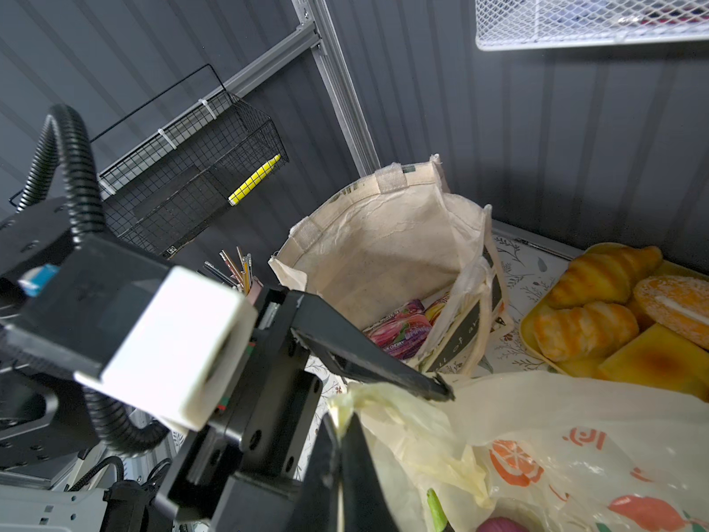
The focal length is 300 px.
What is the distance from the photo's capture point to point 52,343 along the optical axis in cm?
6.2

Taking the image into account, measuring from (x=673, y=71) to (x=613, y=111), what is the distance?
0.059m

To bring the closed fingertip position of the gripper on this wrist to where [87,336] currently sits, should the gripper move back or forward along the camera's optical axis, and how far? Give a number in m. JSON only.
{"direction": "back", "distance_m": 0.032}

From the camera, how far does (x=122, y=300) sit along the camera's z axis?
6.8 centimetres

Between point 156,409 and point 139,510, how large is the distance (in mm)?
514

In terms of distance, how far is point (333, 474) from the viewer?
0.067m

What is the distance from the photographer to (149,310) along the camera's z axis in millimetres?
68

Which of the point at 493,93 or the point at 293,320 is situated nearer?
the point at 293,320

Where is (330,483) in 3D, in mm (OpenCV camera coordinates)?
(-5, 43, 64)

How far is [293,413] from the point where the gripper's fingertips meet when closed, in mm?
82

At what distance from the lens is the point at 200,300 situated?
0.072 metres

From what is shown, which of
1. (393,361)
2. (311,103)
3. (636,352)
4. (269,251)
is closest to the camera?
(393,361)

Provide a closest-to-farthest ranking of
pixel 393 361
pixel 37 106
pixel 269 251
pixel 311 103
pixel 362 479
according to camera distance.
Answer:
pixel 362 479
pixel 393 361
pixel 37 106
pixel 311 103
pixel 269 251

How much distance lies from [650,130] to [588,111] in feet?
0.217

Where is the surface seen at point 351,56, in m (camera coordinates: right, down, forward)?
(-0.009, -0.417, 0.624)

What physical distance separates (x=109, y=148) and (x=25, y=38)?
0.150 m

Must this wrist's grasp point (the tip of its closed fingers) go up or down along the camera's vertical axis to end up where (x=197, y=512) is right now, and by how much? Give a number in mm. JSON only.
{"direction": "down", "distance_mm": 47}

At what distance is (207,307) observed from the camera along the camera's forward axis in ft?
0.237

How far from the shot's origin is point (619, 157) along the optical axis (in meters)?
0.398

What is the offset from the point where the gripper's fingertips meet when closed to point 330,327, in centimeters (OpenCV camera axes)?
(-0.7, -2.0, 5.1)

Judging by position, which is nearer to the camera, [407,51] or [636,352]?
[636,352]

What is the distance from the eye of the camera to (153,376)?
64 mm

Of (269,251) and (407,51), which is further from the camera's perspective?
(269,251)

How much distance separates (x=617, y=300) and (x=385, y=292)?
325mm

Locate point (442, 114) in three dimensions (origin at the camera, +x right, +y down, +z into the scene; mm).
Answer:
(162, -263, 552)

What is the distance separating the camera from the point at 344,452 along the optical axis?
0.076m

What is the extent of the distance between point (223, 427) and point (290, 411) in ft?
0.159
